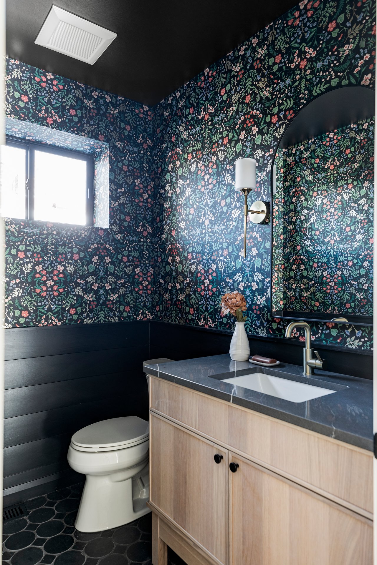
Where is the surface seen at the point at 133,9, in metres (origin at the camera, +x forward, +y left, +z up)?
(1.94, 0.29, 1.42)

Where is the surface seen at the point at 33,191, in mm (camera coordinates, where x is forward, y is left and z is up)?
(2611, 1085, 636)

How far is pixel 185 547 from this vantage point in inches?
62.0

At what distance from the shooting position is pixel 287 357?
1.83 metres

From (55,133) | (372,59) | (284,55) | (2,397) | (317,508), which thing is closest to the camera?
(2,397)

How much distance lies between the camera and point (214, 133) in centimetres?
231

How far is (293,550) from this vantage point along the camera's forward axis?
1.12m

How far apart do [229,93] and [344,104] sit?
0.80 meters

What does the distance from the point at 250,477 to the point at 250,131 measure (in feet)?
5.60

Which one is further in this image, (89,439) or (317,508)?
(89,439)

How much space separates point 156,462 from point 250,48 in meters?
2.23

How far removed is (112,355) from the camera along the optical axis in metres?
2.68

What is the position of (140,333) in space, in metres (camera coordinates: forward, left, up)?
(2.84, 0.36, -0.39)

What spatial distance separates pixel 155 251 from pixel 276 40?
61.5 inches

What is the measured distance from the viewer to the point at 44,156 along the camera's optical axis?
8.86 feet

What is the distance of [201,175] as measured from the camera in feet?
7.93

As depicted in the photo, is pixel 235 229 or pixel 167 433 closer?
pixel 167 433

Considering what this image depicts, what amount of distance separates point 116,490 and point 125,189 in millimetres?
1988

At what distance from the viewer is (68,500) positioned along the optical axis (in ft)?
7.42

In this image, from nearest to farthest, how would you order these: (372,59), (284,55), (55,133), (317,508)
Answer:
(317,508) → (372,59) → (284,55) → (55,133)

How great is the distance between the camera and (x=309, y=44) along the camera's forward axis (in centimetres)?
177

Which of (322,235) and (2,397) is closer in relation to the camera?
(2,397)

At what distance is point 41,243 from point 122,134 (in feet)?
3.44
